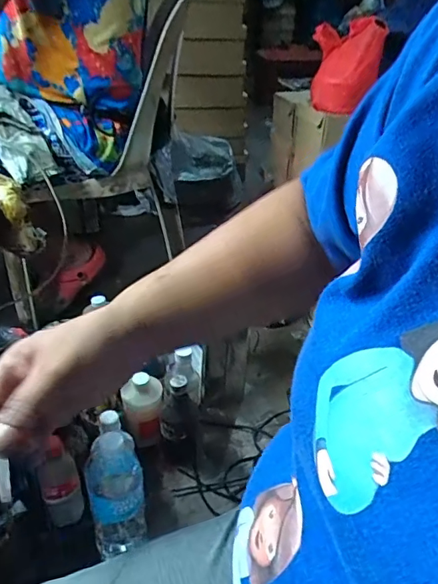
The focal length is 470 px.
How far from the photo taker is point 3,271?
1.063 m

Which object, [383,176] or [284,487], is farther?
[284,487]

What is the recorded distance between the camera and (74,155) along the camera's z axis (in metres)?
0.927

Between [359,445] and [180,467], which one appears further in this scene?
[180,467]

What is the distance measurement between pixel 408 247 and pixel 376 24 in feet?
3.136

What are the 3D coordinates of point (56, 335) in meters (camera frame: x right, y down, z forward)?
(-0.112, 0.030, 0.323)

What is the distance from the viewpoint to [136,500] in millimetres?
636

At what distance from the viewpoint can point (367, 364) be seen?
171mm

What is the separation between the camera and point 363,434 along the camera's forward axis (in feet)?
0.526

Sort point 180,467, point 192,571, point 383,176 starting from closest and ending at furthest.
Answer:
point 383,176, point 192,571, point 180,467

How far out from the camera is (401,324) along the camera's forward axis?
17.2 cm

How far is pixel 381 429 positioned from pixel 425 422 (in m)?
0.014

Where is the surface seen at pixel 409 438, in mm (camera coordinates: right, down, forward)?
(60, 46, 149)

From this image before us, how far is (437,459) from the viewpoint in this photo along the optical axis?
14.1 cm

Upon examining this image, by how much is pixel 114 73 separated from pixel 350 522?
38.16 inches

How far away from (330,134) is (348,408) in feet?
3.211

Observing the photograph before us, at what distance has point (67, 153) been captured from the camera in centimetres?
92.0

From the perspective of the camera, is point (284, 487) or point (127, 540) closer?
point (284, 487)

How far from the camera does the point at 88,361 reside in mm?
318

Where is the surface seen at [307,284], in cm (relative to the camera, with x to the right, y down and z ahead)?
(6.8, -0.6, 36.2)

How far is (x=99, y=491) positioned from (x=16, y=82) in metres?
0.764

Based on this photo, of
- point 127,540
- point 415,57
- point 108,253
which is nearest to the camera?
point 415,57

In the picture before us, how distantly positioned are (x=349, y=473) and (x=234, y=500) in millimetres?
731
